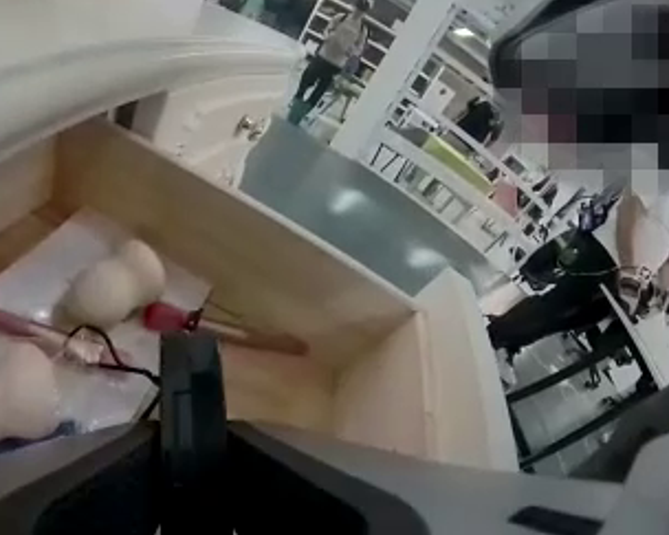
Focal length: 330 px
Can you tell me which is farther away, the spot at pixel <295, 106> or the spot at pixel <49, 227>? the spot at pixel <295, 106>
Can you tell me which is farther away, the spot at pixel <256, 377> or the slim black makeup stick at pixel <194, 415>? the spot at pixel <256, 377>
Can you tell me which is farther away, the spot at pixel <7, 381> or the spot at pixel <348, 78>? the spot at pixel <348, 78>
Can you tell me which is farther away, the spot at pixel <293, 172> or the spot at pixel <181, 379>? the spot at pixel <293, 172>
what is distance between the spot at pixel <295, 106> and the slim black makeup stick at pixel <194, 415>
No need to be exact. ~390 centimetres
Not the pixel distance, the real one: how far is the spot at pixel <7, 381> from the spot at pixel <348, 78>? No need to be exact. ~394 centimetres
